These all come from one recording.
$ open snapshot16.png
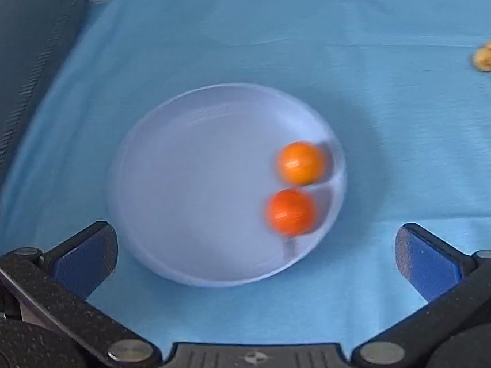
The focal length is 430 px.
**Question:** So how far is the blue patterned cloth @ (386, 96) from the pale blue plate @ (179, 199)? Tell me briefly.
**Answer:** 22.2 cm or so.

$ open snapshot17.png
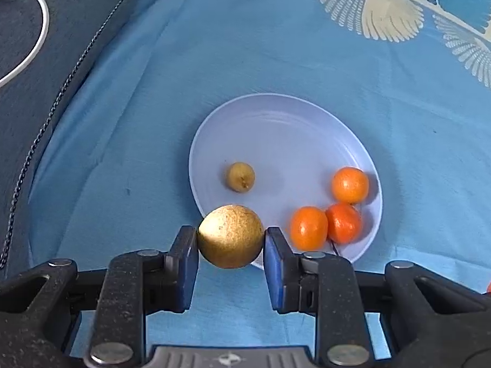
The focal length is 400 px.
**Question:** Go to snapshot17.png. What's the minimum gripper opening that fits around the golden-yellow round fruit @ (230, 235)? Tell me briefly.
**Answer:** About 2.2 cm.

